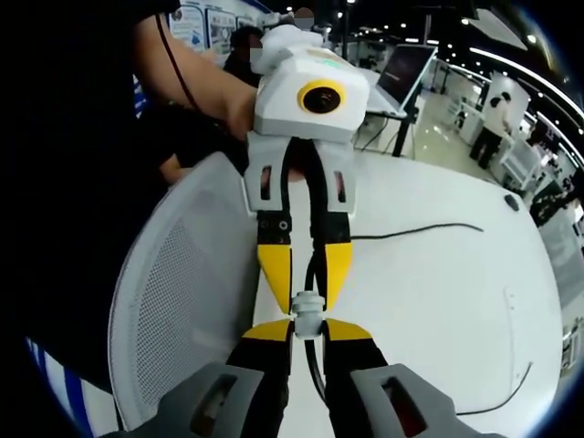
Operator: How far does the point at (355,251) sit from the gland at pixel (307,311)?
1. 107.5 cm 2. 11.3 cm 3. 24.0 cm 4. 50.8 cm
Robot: 3
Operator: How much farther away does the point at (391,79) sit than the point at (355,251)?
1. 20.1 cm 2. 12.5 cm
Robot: 2
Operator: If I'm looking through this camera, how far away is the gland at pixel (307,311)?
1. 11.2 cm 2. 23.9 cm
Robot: 1
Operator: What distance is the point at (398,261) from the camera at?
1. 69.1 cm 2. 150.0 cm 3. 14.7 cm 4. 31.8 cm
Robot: 4
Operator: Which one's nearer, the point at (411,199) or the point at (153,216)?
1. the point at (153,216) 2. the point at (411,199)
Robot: 1
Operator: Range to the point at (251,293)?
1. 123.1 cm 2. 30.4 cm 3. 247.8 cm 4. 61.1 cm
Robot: 2
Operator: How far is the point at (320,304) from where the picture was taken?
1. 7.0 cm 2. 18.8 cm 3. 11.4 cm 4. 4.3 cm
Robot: 3
